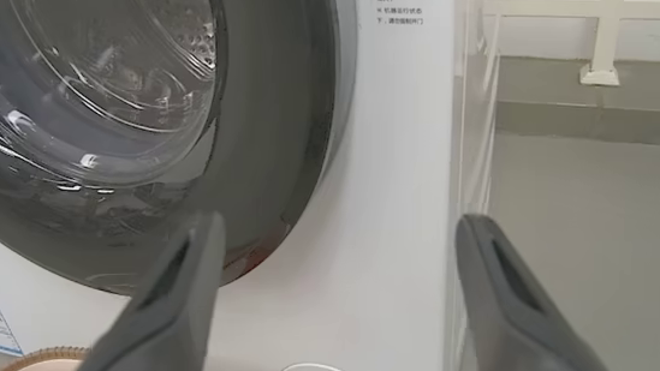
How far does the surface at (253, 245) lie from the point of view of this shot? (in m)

Looks like 0.442 m.

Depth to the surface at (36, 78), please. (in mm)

It's 557 mm away.

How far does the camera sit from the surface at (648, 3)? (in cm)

It's 114.5 cm away.

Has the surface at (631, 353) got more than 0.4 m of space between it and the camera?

Yes.

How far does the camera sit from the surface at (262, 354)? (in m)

Looks like 0.573 m.

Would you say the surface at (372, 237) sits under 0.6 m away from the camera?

Yes.

